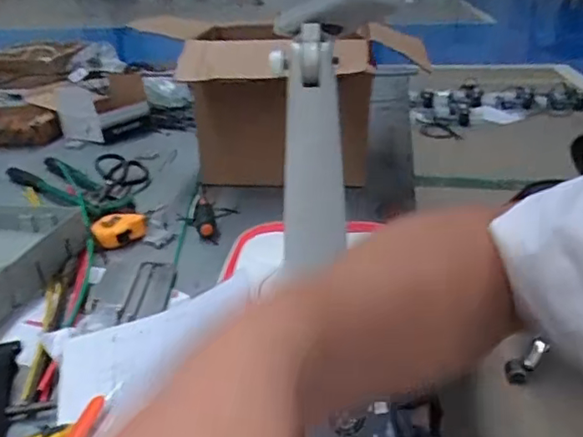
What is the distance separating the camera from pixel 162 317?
62.3cm

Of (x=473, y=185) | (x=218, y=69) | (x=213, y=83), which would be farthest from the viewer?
(x=473, y=185)

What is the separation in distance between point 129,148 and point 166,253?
486 millimetres

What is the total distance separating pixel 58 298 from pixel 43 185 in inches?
14.56

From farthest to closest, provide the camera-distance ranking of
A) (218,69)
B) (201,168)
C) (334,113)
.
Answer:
(201,168)
(218,69)
(334,113)

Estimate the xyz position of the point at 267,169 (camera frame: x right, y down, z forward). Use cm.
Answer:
(-4.8, -9.8, 115.2)

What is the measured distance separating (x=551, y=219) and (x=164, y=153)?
41.63 inches

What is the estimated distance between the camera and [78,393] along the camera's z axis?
571 mm

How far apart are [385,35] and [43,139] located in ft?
2.655

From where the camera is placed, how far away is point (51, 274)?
2.515 feet

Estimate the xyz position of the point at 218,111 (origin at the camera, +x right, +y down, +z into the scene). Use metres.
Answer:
(-0.124, -0.182, 0.973)

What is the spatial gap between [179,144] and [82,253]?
55.7cm

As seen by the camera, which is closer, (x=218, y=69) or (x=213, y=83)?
(x=213, y=83)

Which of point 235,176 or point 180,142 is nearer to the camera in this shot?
point 235,176

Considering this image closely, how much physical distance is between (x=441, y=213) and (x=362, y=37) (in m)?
0.676

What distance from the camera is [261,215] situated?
931 millimetres

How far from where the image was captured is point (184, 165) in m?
1.224

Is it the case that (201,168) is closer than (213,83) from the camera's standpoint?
No

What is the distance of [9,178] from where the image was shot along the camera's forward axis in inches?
43.72

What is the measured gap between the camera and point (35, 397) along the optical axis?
567 millimetres

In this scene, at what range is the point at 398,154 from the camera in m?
1.301

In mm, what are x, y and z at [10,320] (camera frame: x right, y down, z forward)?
(-347, 126, 710)

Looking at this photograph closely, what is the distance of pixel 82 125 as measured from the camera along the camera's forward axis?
51.63 inches
